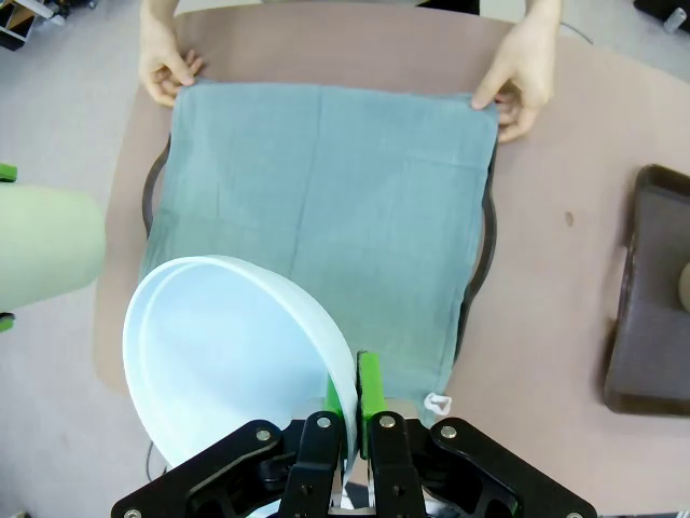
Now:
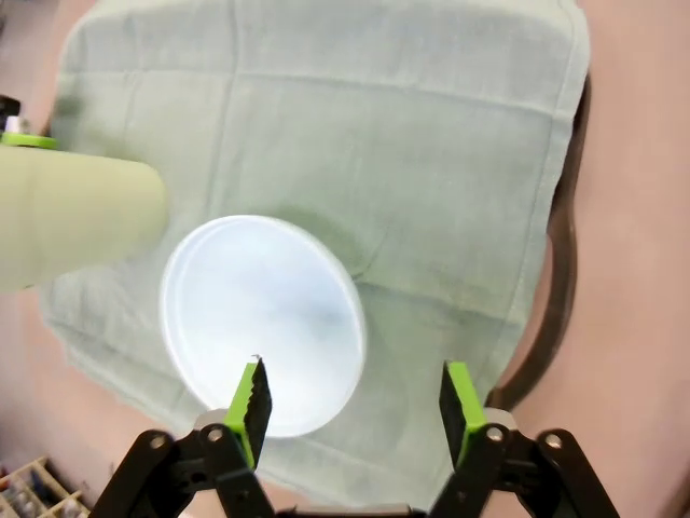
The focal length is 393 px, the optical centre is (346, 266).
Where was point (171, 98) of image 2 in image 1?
[272, 146]
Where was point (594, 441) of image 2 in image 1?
[530, 322]
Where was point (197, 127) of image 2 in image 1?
[292, 163]
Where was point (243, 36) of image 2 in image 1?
[323, 114]
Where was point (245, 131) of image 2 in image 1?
[325, 166]
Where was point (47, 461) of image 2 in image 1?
[27, 514]
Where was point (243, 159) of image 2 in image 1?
[324, 181]
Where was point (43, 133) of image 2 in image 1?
[158, 160]
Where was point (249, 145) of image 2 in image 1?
[328, 173]
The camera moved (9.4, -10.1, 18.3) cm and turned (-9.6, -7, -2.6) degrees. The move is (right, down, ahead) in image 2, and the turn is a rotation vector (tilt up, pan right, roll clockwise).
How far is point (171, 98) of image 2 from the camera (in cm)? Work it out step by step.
In image 1: (272, 146)
Lens distortion: too large to triangulate
Depth by eye ≈ 23.6 cm
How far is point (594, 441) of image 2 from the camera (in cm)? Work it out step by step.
In image 1: (530, 322)
Lens distortion: too large to triangulate
Depth by eye ≈ 19.0 cm
